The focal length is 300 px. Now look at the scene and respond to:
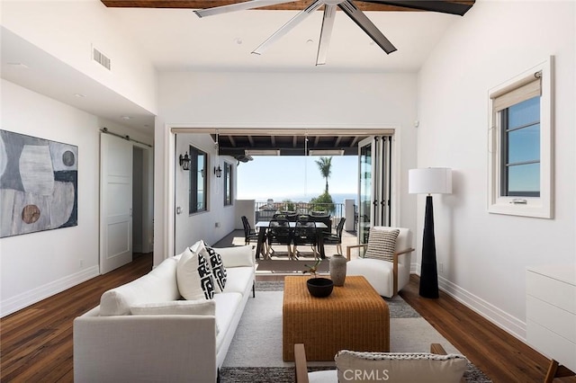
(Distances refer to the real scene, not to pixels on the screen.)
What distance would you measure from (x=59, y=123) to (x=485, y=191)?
522 centimetres

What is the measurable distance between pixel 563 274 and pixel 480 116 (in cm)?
210

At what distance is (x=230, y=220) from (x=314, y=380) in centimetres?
616

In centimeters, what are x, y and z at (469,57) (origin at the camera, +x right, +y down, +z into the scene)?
(211, -156, 350)

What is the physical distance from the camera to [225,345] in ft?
6.84

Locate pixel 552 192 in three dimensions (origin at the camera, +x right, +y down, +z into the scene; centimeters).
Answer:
(209, 1, 238)

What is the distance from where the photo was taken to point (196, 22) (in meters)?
3.65

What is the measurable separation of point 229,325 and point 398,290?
2.38 meters

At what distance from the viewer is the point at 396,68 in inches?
187

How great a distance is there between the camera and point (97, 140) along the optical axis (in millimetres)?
4715

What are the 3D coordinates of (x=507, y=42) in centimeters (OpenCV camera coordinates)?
(211, -144, 289)

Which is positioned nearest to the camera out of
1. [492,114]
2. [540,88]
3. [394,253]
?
[540,88]

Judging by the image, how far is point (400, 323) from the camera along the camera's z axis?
2975 millimetres

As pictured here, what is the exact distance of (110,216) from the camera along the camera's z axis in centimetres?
500

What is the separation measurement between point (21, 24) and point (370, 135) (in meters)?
4.35

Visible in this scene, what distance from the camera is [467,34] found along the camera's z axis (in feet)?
11.6

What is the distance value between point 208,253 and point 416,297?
8.70 ft

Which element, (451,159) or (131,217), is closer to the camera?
(451,159)

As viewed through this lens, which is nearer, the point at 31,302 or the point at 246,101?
the point at 31,302

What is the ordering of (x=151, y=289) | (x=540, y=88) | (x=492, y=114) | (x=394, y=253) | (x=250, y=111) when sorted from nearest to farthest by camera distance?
1. (x=151, y=289)
2. (x=540, y=88)
3. (x=492, y=114)
4. (x=394, y=253)
5. (x=250, y=111)

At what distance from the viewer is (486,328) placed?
291cm

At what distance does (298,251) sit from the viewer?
17.2 ft
